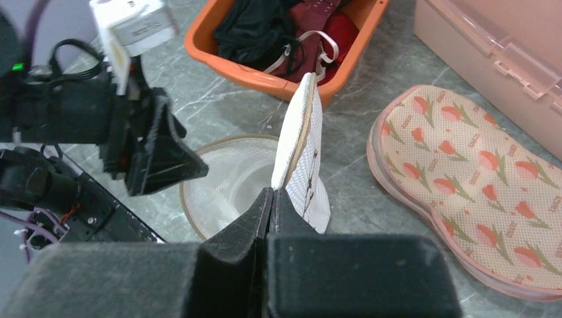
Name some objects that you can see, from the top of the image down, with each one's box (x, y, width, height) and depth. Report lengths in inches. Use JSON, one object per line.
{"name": "orange plastic basket", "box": [184, 0, 206, 108], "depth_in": 19.0}
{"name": "pink plastic storage box", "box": [414, 0, 148, 160], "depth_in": 13.6}
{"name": "tulip print cushion", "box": [368, 85, 194, 210], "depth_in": 14.7}

